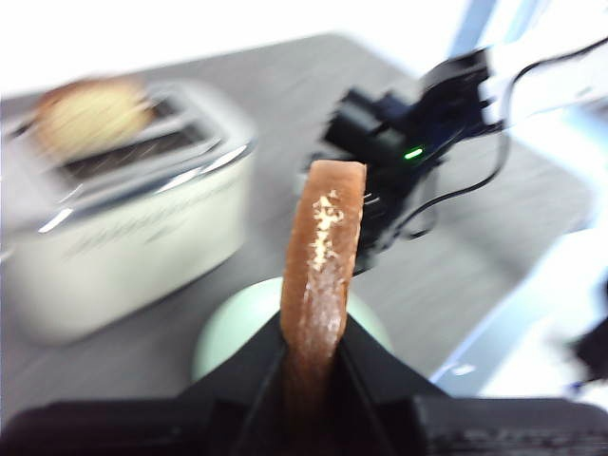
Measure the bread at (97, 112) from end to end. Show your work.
Real span ≈ 10.8 cm
Edge pixels: (36, 135), (145, 95)
Span in the image = √((145 - 36)² + (135 - 95)²) = 116 px
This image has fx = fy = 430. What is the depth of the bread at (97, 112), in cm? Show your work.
Distance = focal length × real span / span in the image = 430 × 10.8 / 116 = 40.0 cm
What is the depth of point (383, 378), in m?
0.085
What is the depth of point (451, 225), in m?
0.700
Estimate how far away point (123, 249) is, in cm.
41.0
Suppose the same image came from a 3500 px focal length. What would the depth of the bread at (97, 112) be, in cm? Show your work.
Distance = focal length × real span / span in the image = 3500 × 10.8 / 116 = 325.9 cm
